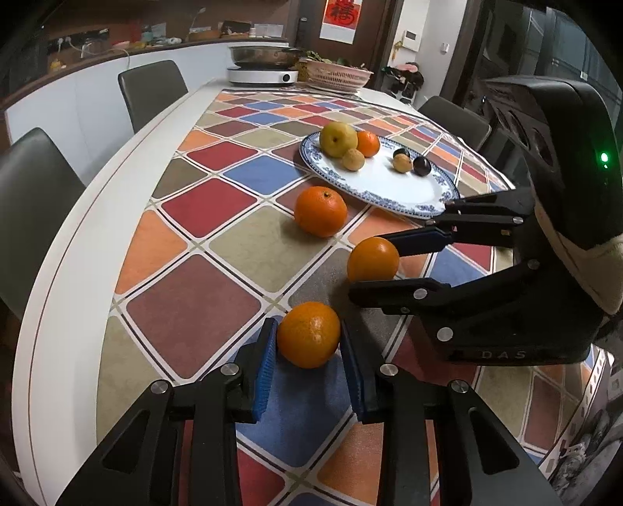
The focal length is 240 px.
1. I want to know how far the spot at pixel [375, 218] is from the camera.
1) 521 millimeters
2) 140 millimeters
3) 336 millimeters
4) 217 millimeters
4
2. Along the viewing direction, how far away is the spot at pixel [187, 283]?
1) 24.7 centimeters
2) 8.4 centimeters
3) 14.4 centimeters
3
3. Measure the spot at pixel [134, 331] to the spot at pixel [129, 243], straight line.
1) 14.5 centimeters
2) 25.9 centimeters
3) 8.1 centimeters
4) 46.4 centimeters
3
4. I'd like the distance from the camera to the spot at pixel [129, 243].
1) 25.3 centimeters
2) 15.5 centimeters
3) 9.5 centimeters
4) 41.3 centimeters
2
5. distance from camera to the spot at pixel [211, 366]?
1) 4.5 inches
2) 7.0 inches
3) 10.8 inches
1
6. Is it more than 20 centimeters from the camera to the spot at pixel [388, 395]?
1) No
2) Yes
1
